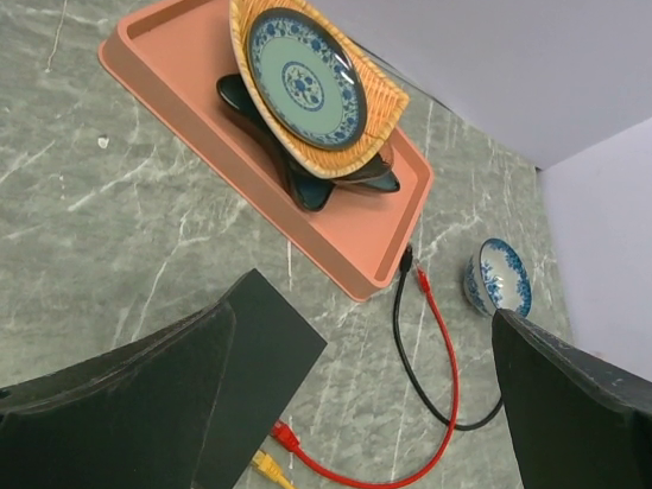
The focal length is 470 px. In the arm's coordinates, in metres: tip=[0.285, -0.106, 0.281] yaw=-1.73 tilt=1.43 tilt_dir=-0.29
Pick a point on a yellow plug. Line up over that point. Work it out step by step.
Yellow plug: at (268, 465)
Where the gripper would land: (113, 417)
Gap right in the image ≈ 0.120 m
Gap up in the image ≈ -0.024 m
Image right, in the arm's axes = (cos(yaw), sin(yaw)) = (cos(-1.73), sin(-1.73)) = (-0.159, -0.987)
Image up, in the arm's axes = (-sin(yaw), cos(yaw)) = (0.987, -0.159)
Move = gap right · image right + gap up · image up = 0.120 · (-0.159, -0.987) + (-0.024) · (0.987, -0.159) = (-0.043, -0.115) m
Goal = tip + move = (0.285, -0.106) + (-0.043, -0.115) = (0.242, -0.221) m
Length of the move = √((-0.043)² + (-0.115)²) = 0.123 m
Lined up before the move (within 0.02 m)? 0.123 ≥ 0.02, so no
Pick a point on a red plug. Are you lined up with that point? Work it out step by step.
Red plug: at (283, 436)
Where the gripper would land: (113, 417)
Gap right in the image ≈ 0.131 m
Gap up in the image ≈ 0.000 m
Image right, in the arm's axes = (cos(yaw), sin(yaw)) = (cos(-1.73), sin(-1.73)) = (-0.159, -0.987)
Image up, in the arm's axes = (-sin(yaw), cos(yaw)) = (0.987, -0.159)
Move = gap right · image right + gap up · image up = 0.131 · (-0.159, -0.987) + 0.000 · (0.987, -0.159) = (-0.021, -0.129) m
Goal = tip + move = (0.285, -0.106) + (-0.021, -0.129) = (0.264, -0.235) m
Length of the move = √((-0.021)² + (-0.129)²) = 0.131 m
Lined up (within 0.02 m)? 0.131 ≥ 0.02, so no
